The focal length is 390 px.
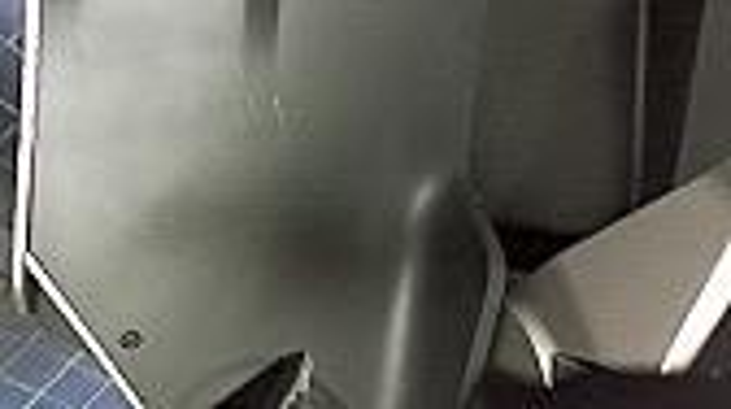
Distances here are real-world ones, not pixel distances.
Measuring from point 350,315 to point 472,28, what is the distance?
18.4 cm

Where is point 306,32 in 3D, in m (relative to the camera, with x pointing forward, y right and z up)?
(0.201, -0.027, 0.094)

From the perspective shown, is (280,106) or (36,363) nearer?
(280,106)

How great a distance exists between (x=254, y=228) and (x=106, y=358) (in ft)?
0.303

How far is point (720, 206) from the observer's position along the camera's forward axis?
149mm

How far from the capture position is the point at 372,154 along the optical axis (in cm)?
21.9

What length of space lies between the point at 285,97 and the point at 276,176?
0.133ft

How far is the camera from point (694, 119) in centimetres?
30.2

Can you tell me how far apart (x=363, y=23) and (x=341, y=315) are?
0.531 ft

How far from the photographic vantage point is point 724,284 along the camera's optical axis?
149mm

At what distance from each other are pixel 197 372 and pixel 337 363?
0.075m

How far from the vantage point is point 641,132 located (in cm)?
32.3

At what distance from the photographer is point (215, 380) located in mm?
205

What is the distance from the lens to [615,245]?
17.4cm

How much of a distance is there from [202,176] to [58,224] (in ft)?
0.211

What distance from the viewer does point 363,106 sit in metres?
0.215

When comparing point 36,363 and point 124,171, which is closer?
point 124,171

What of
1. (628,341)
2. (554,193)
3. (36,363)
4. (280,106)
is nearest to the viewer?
(628,341)

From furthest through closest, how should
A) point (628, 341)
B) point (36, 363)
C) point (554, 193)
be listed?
1. point (36, 363)
2. point (554, 193)
3. point (628, 341)

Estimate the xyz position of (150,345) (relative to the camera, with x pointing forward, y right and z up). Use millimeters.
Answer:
(192, -104, -65)

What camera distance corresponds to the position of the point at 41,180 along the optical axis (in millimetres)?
169

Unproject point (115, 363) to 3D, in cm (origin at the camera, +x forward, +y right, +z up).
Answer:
(18.7, -11.8, -7.2)

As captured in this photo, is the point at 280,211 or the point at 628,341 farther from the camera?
the point at 280,211
